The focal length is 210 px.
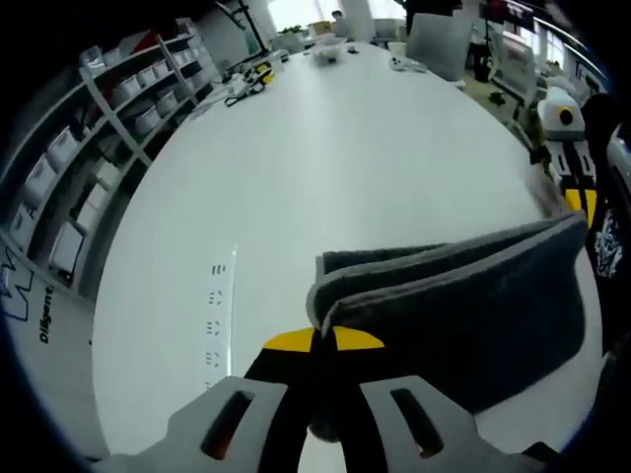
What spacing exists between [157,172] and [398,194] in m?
0.797

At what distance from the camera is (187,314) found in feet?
0.810

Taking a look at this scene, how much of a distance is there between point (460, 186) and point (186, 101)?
394.9 cm

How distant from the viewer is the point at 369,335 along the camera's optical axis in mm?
89

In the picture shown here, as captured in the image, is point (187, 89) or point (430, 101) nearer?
point (430, 101)

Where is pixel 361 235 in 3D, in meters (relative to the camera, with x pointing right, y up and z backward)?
(0.050, 0.001, -0.244)

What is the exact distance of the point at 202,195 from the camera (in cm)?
38.2

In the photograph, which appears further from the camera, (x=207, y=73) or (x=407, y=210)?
(x=207, y=73)

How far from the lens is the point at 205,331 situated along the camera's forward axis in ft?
0.747

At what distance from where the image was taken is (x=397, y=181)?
0.888 feet

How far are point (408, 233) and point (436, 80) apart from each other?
0.588m

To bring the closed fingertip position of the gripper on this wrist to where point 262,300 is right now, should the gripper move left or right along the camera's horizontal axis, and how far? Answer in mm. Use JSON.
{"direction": "left", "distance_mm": 64}

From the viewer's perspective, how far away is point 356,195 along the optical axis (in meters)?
0.276

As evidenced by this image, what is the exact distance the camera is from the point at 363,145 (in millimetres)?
328

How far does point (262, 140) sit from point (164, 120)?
102.31 inches

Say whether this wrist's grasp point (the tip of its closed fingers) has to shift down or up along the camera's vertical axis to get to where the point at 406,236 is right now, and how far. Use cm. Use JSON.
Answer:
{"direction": "up", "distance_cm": 5.0}

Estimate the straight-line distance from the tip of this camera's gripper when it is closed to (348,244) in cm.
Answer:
12.9

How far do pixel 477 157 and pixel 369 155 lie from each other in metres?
0.193

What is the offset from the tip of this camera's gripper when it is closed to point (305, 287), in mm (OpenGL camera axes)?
(-13, -7, -104)

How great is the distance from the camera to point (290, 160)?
1.165ft

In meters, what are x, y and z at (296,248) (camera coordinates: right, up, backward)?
(-0.028, -0.016, -0.258)

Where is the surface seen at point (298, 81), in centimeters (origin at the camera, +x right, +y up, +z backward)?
(-7.8, 58.3, -63.1)

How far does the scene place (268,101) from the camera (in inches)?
22.73

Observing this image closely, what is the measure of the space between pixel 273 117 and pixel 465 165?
464 millimetres

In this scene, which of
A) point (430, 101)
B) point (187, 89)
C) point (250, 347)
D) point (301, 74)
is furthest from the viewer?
point (187, 89)

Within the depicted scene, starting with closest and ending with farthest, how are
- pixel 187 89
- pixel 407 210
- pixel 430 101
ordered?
pixel 407 210 → pixel 430 101 → pixel 187 89

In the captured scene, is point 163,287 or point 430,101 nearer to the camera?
point 163,287
